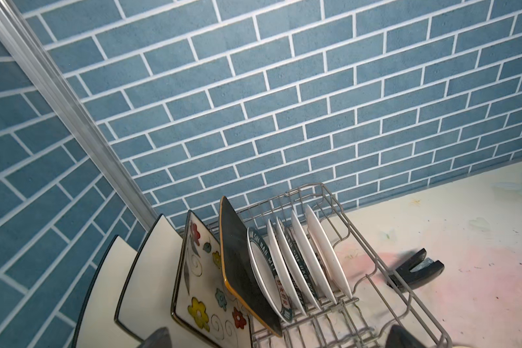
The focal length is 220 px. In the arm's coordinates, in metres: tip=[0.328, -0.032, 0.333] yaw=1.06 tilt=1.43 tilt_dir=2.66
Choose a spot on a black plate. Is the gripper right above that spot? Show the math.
Black plate: at (244, 276)
Going straight down, the gripper lands: below the picture
Gap right in the picture ≈ -0.095 m
Gap up in the picture ≈ 0.176 m
Picture right, in the arm's axes = (cos(yaw), sin(yaw)) = (cos(1.06), sin(1.06)) = (0.489, 0.872)
Picture up, in the arm's axes = (-sin(yaw), cos(yaw)) = (-0.872, 0.489)
Move = gap right × picture right + gap up × picture up = -0.095 × (0.489, 0.872) + 0.176 × (-0.872, 0.489) = (-0.200, 0.003) m
Goal = tip + move = (0.328, -0.032) + (-0.200, 0.003) = (0.128, -0.029) m
Distance to move = √((-0.200)² + 0.003²) = 0.200 m
Lined up (within 0.02 m)? 0.200 ≥ 0.02, so no
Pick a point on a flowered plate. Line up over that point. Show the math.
Flowered plate: at (206, 290)
Going straight down, the gripper lands: below the picture
Gap right in the picture ≈ -0.160 m
Gap up in the picture ≈ 0.167 m
Picture right, in the arm's axes = (cos(yaw), sin(yaw)) = (cos(1.06), sin(1.06)) = (0.489, 0.872)
Picture up, in the arm's axes = (-sin(yaw), cos(yaw)) = (-0.872, 0.489)
Move = gap right × picture right + gap up × picture up = -0.160 × (0.489, 0.872) + 0.167 × (-0.872, 0.489) = (-0.224, -0.058) m
Goal = tip + move = (0.328, -0.032) + (-0.224, -0.058) = (0.104, -0.090) m
Distance to move = √((-0.224)² + (-0.058)²) = 0.231 m
Lined up before moving (within 0.02 m)? 0.231 ≥ 0.02, so no
